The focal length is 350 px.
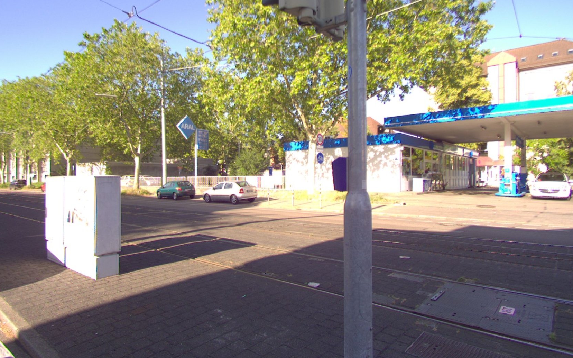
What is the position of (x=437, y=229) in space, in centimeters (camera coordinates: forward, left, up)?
(947, -401, -131)

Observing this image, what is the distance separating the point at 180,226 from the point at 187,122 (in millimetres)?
22389

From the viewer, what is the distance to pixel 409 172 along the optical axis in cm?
2488

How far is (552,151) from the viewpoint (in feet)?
153

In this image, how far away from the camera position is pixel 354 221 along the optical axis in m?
11.4

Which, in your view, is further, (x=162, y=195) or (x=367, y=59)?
(x=162, y=195)

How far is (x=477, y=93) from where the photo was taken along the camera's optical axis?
49787 millimetres

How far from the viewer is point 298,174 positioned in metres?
28.2

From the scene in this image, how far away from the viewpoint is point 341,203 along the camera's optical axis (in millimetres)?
19763

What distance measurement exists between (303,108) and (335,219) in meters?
10.9

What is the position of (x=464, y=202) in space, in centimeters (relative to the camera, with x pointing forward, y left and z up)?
(1826, -906, -114)

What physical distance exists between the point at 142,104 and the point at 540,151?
43.4 metres

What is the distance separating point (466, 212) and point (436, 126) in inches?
394

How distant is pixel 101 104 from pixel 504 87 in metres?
52.7

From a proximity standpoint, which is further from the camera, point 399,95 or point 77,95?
point 77,95

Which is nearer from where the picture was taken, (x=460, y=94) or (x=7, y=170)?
(x=460, y=94)

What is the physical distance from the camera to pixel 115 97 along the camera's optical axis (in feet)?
85.9

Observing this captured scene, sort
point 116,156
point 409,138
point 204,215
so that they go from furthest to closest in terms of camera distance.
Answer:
point 116,156
point 409,138
point 204,215

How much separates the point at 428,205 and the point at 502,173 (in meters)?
41.3

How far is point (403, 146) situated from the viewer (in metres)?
23.3

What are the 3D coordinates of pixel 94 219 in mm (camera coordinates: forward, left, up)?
(4485, 2574, -529)

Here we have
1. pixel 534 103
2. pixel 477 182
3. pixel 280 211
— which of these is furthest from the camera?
pixel 477 182

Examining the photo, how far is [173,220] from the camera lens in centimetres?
1130
